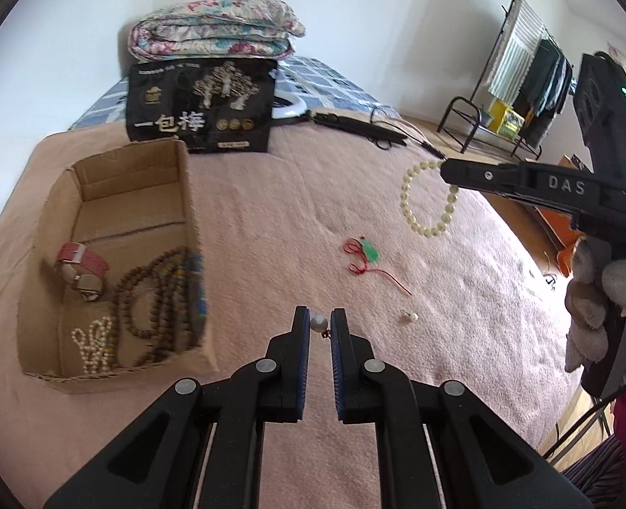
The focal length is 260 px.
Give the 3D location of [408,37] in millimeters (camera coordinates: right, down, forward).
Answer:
(669, -1527, 1262)

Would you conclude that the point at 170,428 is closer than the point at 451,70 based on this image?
Yes

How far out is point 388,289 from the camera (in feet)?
0.873

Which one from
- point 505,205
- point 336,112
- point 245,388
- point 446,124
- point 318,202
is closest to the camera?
point 245,388

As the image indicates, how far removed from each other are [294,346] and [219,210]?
23.7 centimetres

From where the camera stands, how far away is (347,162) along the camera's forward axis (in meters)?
0.416

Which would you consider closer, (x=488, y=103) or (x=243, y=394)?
(x=243, y=394)

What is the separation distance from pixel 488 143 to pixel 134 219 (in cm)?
289.8

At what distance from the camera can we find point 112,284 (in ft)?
0.633

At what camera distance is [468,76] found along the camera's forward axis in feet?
5.146

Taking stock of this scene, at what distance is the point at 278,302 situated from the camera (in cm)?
23.0

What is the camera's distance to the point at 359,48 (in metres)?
1.294

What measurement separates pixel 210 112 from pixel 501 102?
227.9 cm

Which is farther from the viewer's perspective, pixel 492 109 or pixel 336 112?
pixel 492 109

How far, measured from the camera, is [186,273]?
0.725 ft

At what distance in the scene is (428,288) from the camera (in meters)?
0.281

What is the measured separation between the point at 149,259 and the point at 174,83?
25.9 cm

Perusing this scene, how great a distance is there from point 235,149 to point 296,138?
0.411 ft

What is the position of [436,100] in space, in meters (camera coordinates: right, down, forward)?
(1.047, -1.307, 1.757)

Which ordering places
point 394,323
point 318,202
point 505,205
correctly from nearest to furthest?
1. point 394,323
2. point 318,202
3. point 505,205

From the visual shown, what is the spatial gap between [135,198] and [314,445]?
32.5 centimetres

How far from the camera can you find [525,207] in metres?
1.326

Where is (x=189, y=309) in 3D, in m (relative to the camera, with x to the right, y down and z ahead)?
(-0.105, 0.047, 0.200)
